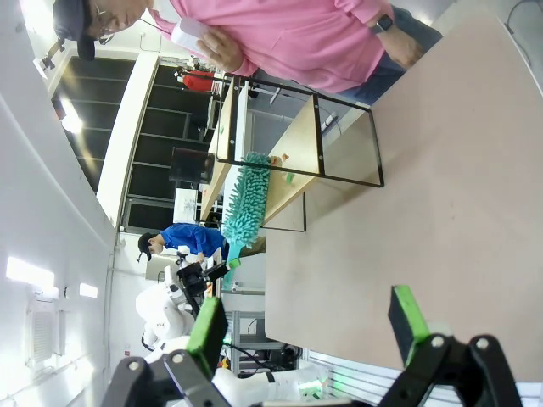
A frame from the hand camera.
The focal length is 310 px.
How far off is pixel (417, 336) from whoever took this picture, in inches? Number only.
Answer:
3.8
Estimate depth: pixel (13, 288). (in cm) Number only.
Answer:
177.2
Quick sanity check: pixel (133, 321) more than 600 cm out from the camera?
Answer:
no
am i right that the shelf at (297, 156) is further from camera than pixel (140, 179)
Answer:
no
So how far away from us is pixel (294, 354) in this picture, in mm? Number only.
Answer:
2249
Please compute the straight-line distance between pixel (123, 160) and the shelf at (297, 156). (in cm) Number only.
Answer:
550.4
